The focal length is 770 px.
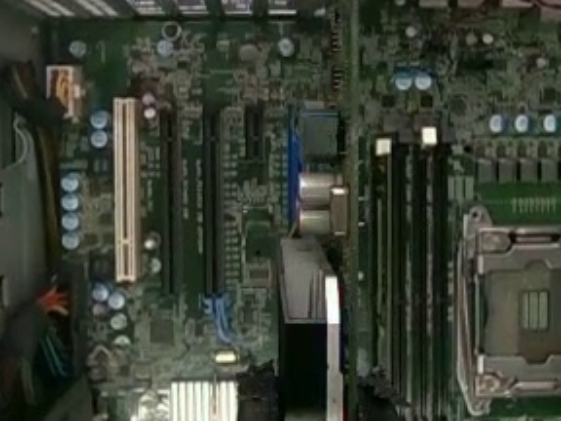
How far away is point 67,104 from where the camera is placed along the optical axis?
1.125ft

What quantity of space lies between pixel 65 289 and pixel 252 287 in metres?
0.088

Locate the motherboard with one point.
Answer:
(242, 213)

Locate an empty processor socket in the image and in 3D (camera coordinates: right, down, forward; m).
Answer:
(534, 308), at (0.125, 0.048, 0.379)

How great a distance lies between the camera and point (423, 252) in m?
0.377

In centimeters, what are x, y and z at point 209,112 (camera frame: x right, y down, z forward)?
(-3.4, -4.8, 37.0)

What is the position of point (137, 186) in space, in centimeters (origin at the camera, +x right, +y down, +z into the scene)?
(-6.8, -1.2, 36.4)

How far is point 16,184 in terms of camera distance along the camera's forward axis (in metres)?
0.334

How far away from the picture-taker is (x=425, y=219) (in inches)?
14.77

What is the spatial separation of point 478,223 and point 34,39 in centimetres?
22.9

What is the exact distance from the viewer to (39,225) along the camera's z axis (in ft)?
1.197

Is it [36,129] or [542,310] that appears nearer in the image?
[36,129]

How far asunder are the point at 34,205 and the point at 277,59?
5.28 inches

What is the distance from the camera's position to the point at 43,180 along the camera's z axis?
1.189ft

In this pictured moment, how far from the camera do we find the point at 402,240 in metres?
0.376

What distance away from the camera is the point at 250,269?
376 millimetres

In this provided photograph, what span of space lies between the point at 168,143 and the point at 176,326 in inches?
3.51

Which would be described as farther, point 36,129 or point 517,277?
point 517,277
